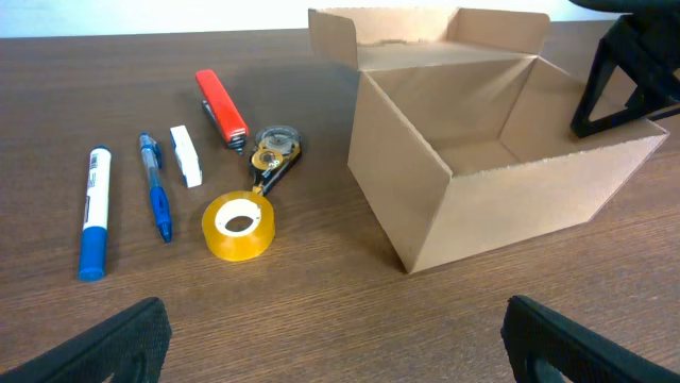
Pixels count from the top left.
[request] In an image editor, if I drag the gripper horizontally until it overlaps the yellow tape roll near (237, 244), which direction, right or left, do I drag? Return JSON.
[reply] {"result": "left"}
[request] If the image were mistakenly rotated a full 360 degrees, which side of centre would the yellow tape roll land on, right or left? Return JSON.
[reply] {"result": "left"}
